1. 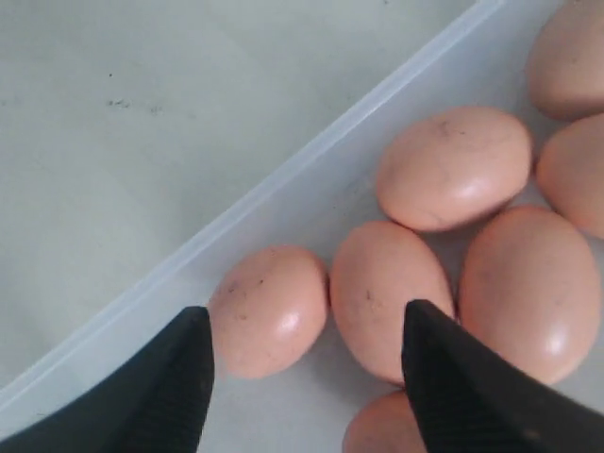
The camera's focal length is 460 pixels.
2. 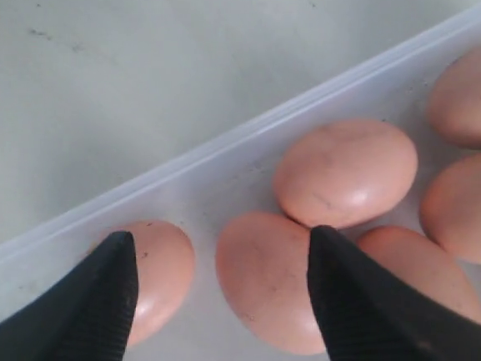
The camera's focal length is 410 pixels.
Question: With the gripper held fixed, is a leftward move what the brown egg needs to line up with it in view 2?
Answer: Yes

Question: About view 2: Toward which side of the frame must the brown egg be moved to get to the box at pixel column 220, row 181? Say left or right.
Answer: Left

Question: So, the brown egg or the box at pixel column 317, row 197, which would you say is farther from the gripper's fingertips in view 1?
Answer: The box

